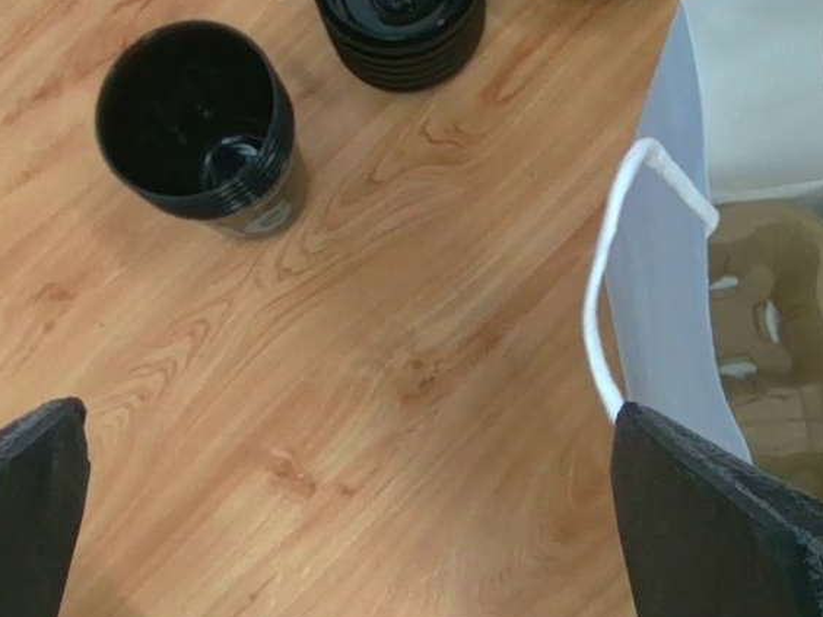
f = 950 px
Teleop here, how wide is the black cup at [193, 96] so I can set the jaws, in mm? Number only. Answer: 94
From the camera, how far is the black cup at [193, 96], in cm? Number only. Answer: 48.8
